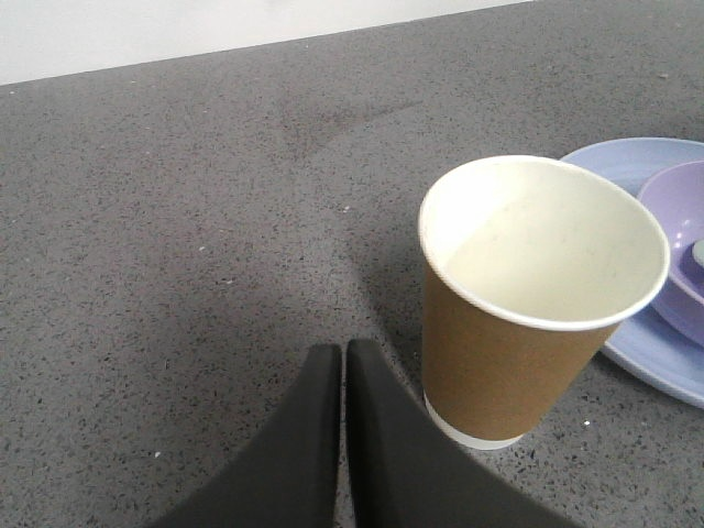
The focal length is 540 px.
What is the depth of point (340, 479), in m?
0.262
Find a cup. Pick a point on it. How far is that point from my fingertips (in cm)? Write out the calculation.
Where the fingertips would meet: at (341, 375), depth: about 12.0 cm
Cup: at (517, 331), depth: about 18.1 cm
Ahead = object depth - fingertip depth = 18.1 - 12.0 = 6.1 cm
Right of the fingertips: about 5.8 cm
Down from the fingertips: about 0.0 cm
Distance = sqrt(ahead^2 + right^2 + down^2) = sqrt(6.1^2 + 5.8^2 + 0.0^2) = 8.4 cm
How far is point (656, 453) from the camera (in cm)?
27.0
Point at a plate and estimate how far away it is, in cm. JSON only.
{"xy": [649, 356], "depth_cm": 30.0}
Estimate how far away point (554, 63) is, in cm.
50.9
